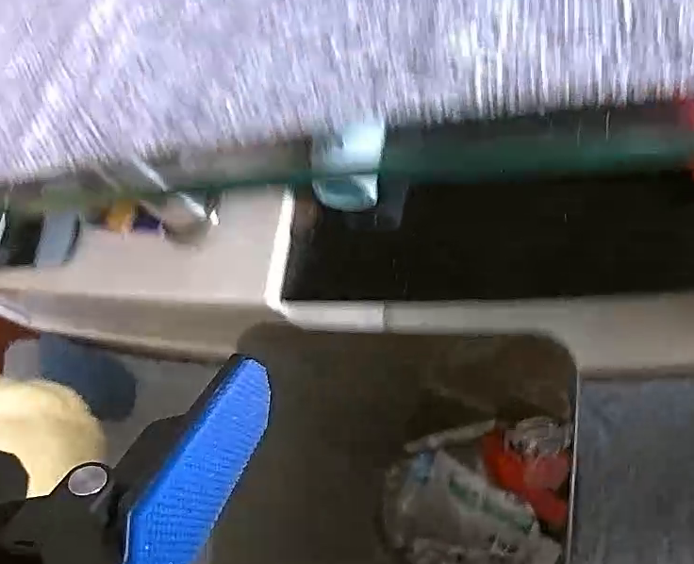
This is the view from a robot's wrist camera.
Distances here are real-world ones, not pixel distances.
Length of the straight line joining point (x=55, y=301) and point (x=646, y=243)?
Answer: Roughly 485 millimeters in a straight line.
If you measured from the camera, would point (x=470, y=141) or point (x=646, y=243) be closer?
Answer: The closer one is point (x=470, y=141).
What's the z-distance of point (x=626, y=338) from the camera?
Answer: 389 millimeters, roughly.
Say which is more distant from the camera: point (x=55, y=301) or point (x=649, y=212).
Answer: Farther: point (x=55, y=301)
